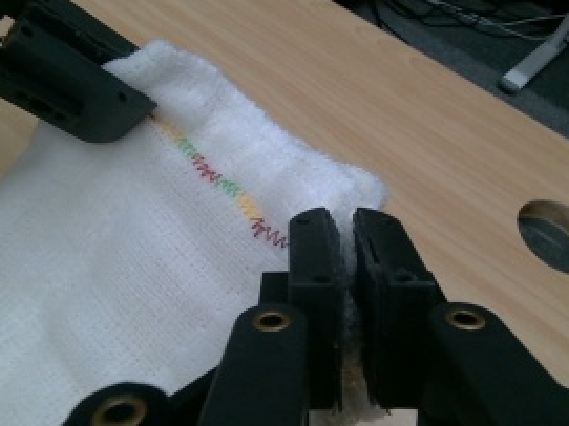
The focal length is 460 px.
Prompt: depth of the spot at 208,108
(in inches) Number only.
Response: 5.3

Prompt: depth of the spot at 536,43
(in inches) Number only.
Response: 65.9

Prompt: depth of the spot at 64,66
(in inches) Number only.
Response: 4.7

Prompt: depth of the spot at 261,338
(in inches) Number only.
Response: 2.5

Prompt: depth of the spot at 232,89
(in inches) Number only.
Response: 5.6

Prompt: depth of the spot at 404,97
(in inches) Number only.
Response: 11.7

